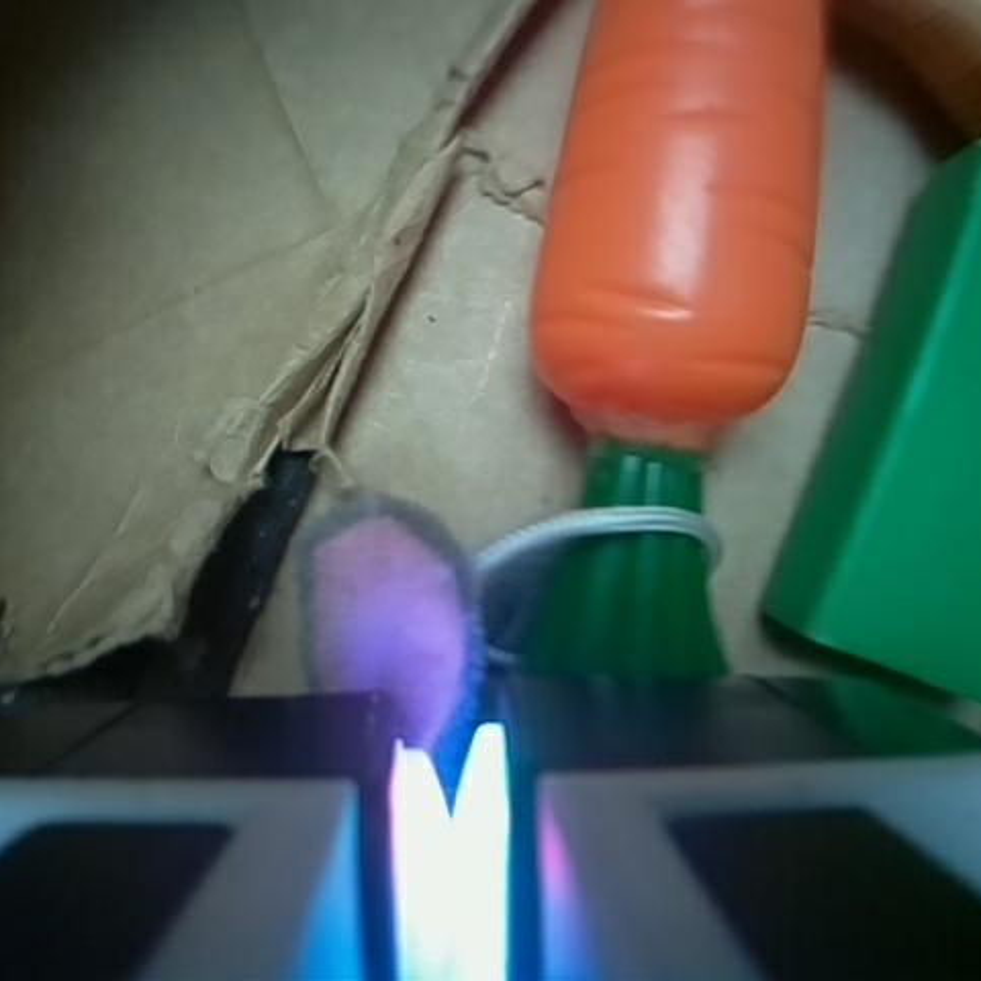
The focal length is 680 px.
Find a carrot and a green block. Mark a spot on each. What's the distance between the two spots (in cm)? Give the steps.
Carrot: at (671, 295), depth ≈ 6.5 cm
Green block: at (949, 522), depth ≈ 7.0 cm
Offset in the image plane ≈ 4.0 cm
Depth offset = 7.0 − 6.5 = 0.5 cm
Total distance = √(offset in the image plane² + depth offset²) = √(4.0² + 0.5²) = 4.0 cm
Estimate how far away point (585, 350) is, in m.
0.070
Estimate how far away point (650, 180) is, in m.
0.067
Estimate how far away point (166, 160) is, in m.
0.095
